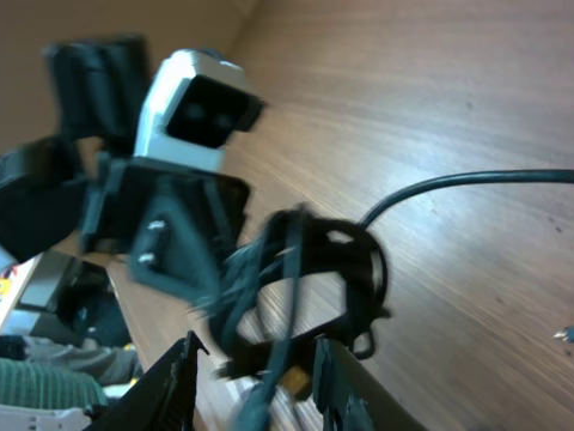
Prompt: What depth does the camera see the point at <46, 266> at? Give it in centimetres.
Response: The depth of the point at <46, 266> is 228.1 centimetres.

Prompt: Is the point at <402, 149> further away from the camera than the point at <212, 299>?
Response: Yes

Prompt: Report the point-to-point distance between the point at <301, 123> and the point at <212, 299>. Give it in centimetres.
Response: In the real scene, the point at <301, 123> and the point at <212, 299> are separated by 47.1 centimetres, point to point.

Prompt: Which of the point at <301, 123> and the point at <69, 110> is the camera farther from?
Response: Given the point at <301, 123> and the point at <69, 110>, the farther one from the lens is the point at <301, 123>.

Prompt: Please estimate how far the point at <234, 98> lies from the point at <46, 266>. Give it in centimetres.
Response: The vector from the point at <234, 98> to the point at <46, 266> has a length of 255.9 centimetres.

